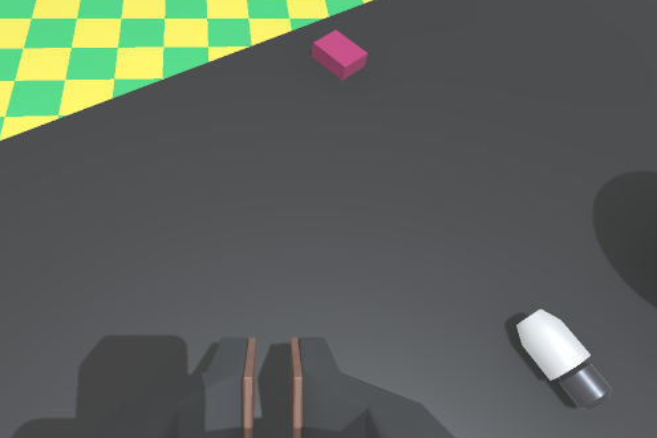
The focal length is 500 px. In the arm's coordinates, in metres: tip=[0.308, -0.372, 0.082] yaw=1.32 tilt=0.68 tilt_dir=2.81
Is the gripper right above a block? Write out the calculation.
Block: at (339, 55)
Where the gripper would land, going straight down: (269, 384)
Gap right in the picture ≈ 0.036 m
Gap up in the picture ≈ 0.170 m
Picture right, in the arm's axes = (cos(yaw), sin(yaw)) = (cos(1.32), sin(1.32)) = (0.248, 0.969)
Picture up, in the arm's axes = (-sin(yaw), cos(yaw)) = (-0.969, 0.248)
Move = gap right × picture right + gap up × picture up = 0.036 × (0.248, 0.969) + 0.170 × (-0.969, 0.248) = (-0.156, 0.077) m
Target = tip + move = (0.308, -0.372) + (-0.156, 0.077) = (0.152, -0.295) m
Distance to move = √((-0.156)² + 0.077²) = 0.174 m
Lined up (within 0.02 m)? 0.174 ≥ 0.02, so no
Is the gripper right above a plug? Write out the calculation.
Plug: at (563, 359)
Where the gripper would land, going straight down: (269, 384)
Gap right in the picture ≈ 0.107 m
Gap up in the picture ≈ 0.007 m
Picture right, in the arm's axes = (cos(yaw), sin(yaw)) = (cos(1.32), sin(1.32)) = (0.248, 0.969)
Picture up, in the arm's axes = (-sin(yaw), cos(yaw)) = (-0.969, 0.248)
Move = gap right × picture right + gap up × picture up = 0.107 × (0.248, 0.969) + 0.007 × (-0.969, 0.248) = (0.020, 0.105) m
Target = tip + move = (0.308, -0.372) + (0.020, 0.105) = (0.328, -0.267) m
Distance to move = √(0.020² + 0.105²) = 0.107 m
Lined up (within 0.02 m)? 0.107 ≥ 0.02, so no
